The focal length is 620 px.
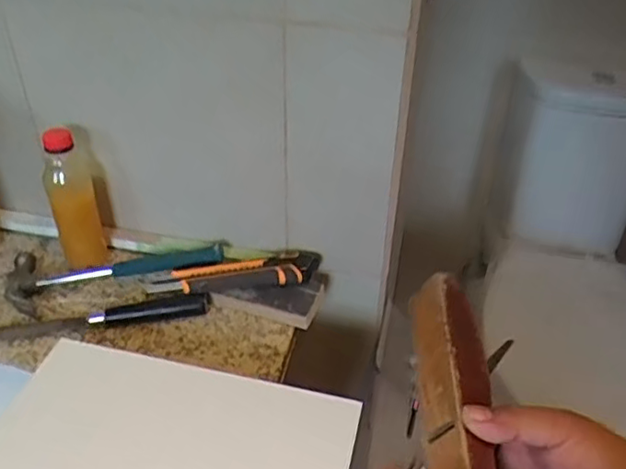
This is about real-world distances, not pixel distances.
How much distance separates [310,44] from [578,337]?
0.794 meters

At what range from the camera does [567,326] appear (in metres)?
1.165

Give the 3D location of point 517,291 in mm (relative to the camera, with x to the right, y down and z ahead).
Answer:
(408, 113, 1234)

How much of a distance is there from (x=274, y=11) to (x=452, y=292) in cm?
32.6

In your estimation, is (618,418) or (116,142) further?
(618,418)

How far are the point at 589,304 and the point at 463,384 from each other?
896 millimetres

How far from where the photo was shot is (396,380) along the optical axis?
0.861m

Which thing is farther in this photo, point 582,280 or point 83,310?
point 582,280

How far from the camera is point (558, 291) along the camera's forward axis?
1.212 metres

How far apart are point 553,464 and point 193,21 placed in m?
0.578

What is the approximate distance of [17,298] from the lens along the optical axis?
701 millimetres

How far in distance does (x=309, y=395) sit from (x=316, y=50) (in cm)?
37.6

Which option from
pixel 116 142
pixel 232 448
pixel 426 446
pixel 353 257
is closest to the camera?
pixel 426 446

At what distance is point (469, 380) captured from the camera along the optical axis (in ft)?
1.352

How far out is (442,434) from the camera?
409 millimetres

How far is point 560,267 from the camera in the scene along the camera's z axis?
1.311 metres

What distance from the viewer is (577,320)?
117.2 cm

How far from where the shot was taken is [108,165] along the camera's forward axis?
75.7 centimetres

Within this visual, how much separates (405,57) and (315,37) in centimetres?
13.1

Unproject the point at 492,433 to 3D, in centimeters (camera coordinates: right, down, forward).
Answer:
(11.2, 12.4, 38.5)

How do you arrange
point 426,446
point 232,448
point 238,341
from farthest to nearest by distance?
point 238,341, point 232,448, point 426,446

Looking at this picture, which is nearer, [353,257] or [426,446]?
[426,446]

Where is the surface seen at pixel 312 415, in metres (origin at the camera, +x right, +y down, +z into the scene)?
(0.000, 0.165, 0.564)
